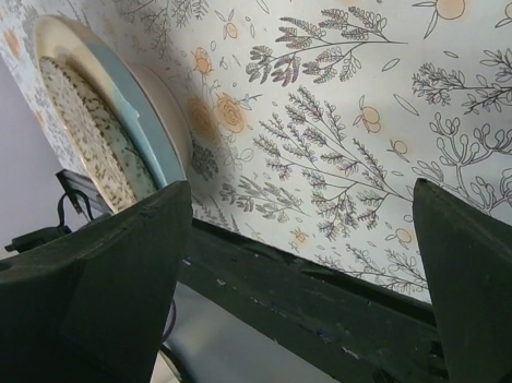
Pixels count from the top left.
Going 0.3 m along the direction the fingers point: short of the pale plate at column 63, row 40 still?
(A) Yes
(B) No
B
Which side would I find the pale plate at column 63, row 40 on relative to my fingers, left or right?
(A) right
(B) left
B
